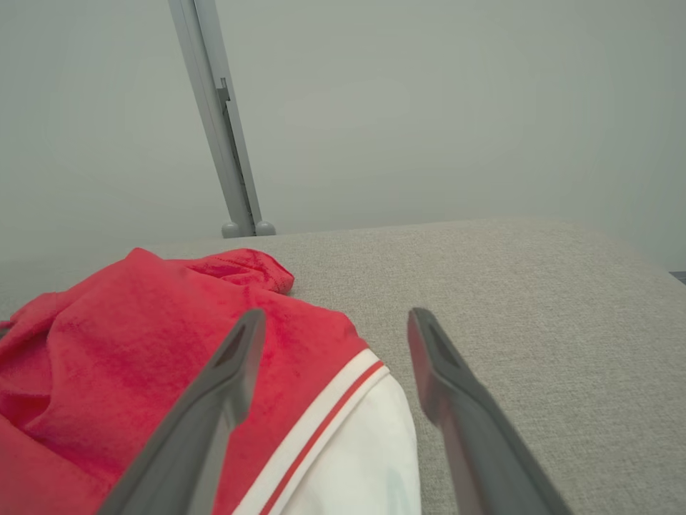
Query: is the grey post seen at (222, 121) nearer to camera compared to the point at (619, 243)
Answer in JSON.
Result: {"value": false}
